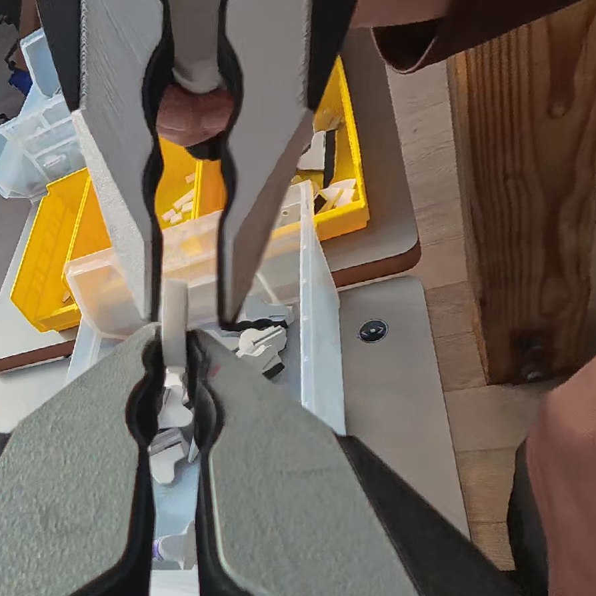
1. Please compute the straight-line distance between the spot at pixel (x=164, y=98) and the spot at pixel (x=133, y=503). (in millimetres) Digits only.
178
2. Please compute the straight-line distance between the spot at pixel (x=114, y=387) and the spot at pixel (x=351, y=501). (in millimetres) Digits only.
50
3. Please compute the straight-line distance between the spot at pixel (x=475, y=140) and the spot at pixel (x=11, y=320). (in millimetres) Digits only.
808
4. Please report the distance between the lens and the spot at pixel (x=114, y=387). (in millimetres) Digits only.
100
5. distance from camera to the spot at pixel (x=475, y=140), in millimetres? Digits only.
904
